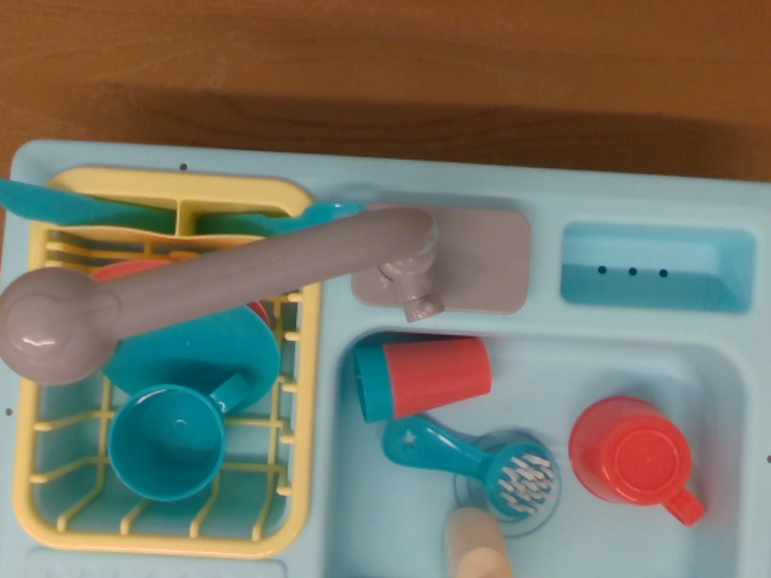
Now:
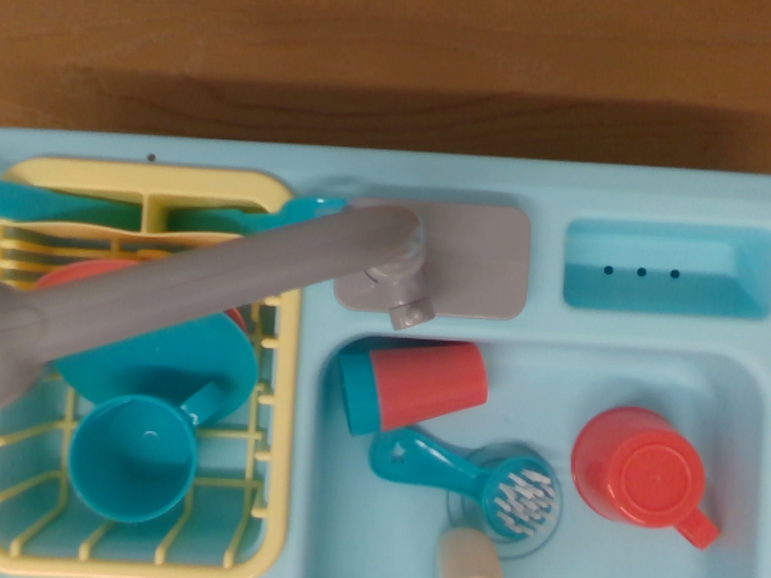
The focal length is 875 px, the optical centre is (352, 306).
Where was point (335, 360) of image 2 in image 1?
[351, 353]
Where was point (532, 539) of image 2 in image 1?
[534, 518]
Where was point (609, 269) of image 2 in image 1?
[602, 269]
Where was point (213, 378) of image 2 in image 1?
[239, 370]
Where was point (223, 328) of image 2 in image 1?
[248, 323]
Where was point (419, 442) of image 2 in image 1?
[428, 429]
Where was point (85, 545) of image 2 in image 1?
[125, 521]
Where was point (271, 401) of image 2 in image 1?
[293, 389]
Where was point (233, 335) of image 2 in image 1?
[258, 329]
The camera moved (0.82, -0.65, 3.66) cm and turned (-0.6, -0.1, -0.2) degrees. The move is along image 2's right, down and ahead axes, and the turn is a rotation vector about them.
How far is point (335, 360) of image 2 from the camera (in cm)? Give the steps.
Match in image 1: (351, 353)
Lens distortion: small
Without the rotation = (351, 353) rotated by (0.6, 0.1, 0.2) degrees = (352, 344)
Disparity in x = 352 - 335 = 17 px
Pixels from centre = 352 - 352 = 0 px
Depth = (focal length * move right - pixels from centre * move ahead) / disparity = (875 * 0.82 - 0 * 3.66) / 17 = (717.5 - 0) / 17 = 717.5 / 17 = 42.2 cm
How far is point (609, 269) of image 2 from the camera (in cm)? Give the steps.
Match in image 1: (602, 269)
Lens distortion: small
Without the rotation = (602, 269) rotated by (0.6, 0.1, 0.2) degrees = (604, 261)
Disparity in y = 261 - 269 = -8 px, too small to triangulate
Estimated depth ~ 43.1 cm
